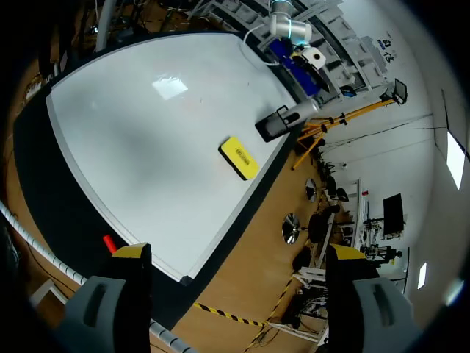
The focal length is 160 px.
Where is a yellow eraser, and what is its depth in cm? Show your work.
Pixel: (232, 150)
Edges: (225, 142), (254, 176)
Size in pixels = sqrt((254 - 225)**2 + (176 - 142)**2) = 45 px
True size ~ 11.0 cm
Depth = focal length * true size / size in pixels = 160 * 11.0 / 45 = 39.1 cm
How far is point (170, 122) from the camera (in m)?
0.300
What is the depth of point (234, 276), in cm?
116.1
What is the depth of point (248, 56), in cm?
56.6
